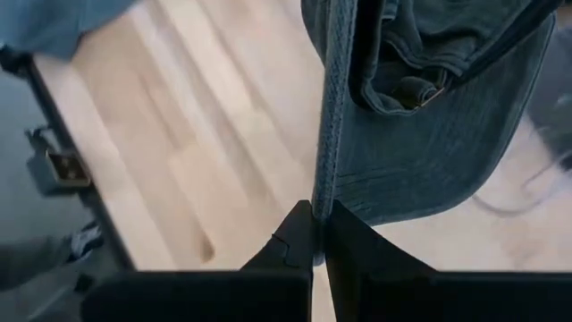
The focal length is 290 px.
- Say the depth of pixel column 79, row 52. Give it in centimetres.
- 37.8 cm
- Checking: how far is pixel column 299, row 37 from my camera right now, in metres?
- 0.369 m
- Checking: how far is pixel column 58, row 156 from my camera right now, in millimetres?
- 332 mm
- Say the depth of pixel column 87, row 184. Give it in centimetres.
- 34.4 cm
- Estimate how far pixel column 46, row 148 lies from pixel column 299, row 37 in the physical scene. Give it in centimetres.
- 35.1 cm
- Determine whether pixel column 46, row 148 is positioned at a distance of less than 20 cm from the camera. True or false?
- false
